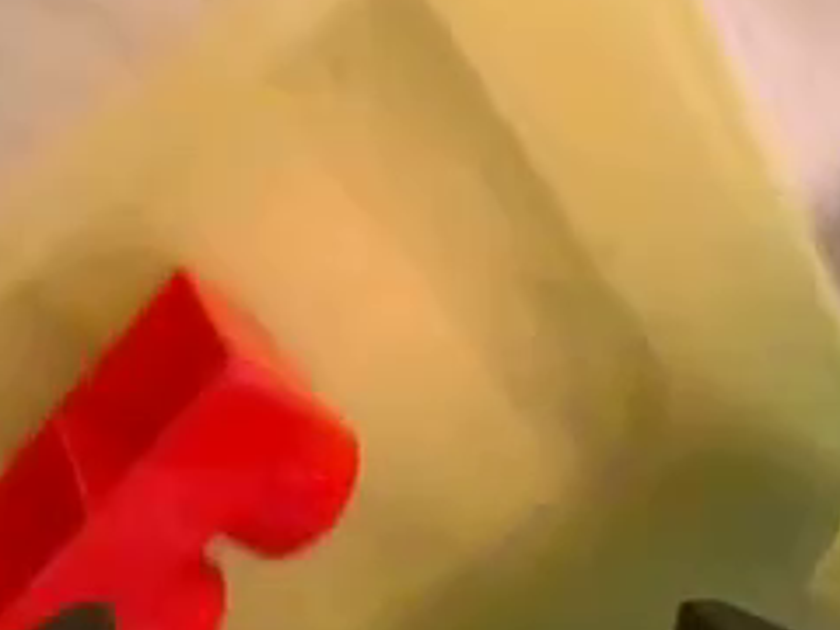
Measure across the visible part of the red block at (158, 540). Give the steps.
Physical size ≈ 3.9 cm
Edges: (39, 435), (225, 599)
Size in the image = sqrt((225 - 39)^2 + (599 - 435)^2) = 248 px
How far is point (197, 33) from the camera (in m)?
0.165
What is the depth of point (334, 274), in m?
0.187
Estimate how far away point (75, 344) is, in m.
0.182
